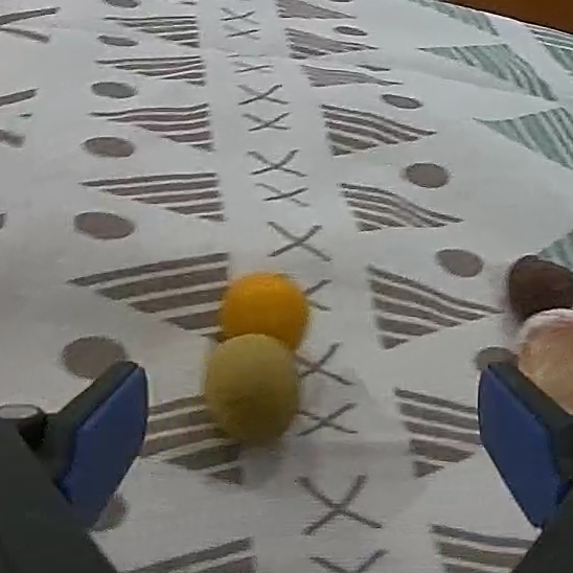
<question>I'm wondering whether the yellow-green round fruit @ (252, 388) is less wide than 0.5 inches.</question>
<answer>No.</answer>
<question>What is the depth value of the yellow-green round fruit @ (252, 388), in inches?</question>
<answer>Around 7.5 inches.</answer>
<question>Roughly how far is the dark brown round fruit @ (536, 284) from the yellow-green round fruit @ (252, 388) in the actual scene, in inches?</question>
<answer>Around 4.5 inches.</answer>
